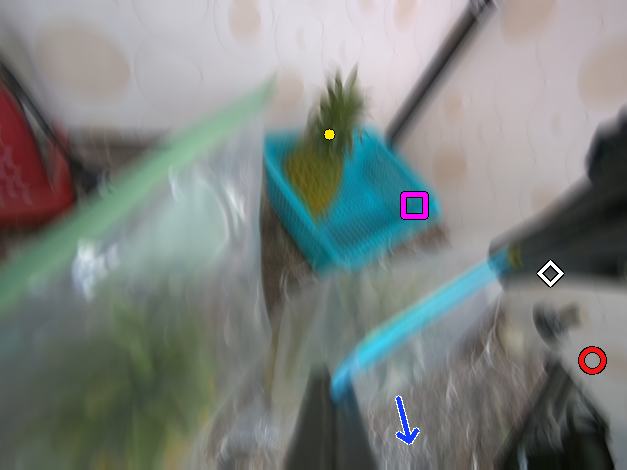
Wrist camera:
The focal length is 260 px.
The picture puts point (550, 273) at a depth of 15.2 centimetres.
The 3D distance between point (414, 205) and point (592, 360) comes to 52.3 centimetres.
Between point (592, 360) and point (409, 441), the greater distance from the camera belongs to point (592, 360).
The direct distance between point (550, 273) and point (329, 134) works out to 32.4 centimetres.
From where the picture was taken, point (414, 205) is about 61.9 centimetres away.
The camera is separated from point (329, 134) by 40.4 centimetres.
